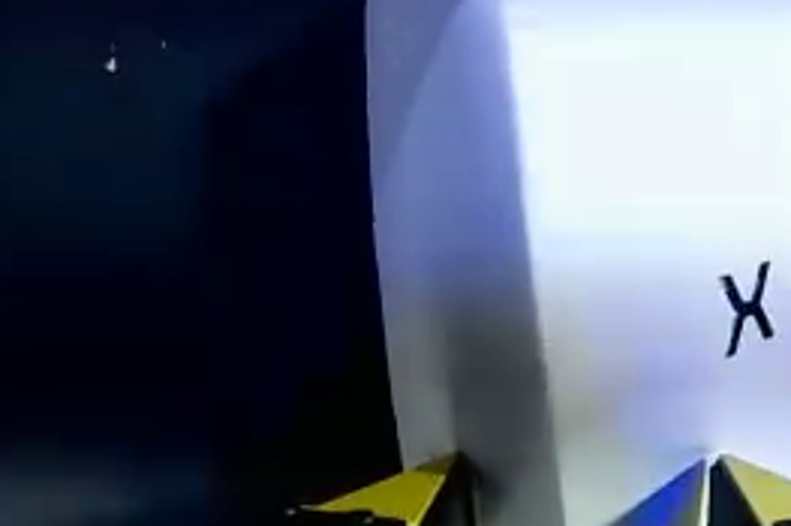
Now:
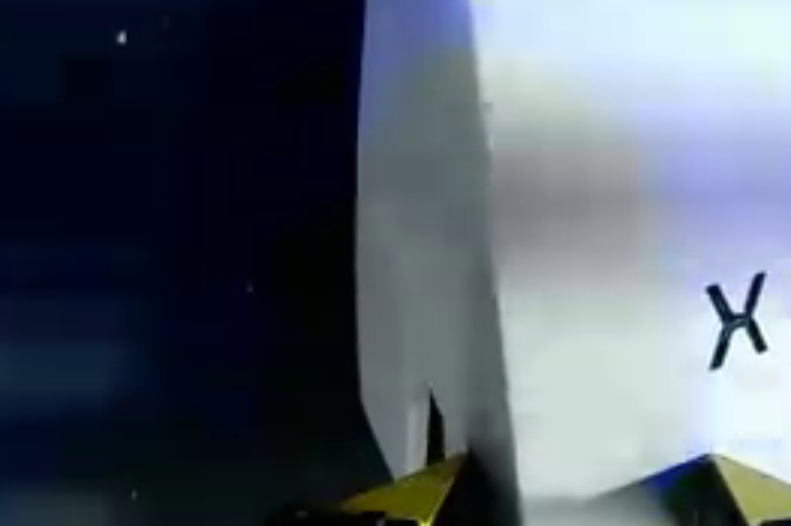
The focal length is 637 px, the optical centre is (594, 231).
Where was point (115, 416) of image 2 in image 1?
out of view
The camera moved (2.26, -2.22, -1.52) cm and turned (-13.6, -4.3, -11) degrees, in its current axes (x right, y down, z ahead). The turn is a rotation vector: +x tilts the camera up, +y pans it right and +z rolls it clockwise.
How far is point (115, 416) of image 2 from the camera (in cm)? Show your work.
Match in image 1: out of view, so can't triangulate
Depth by eye ≈ 13.8 cm
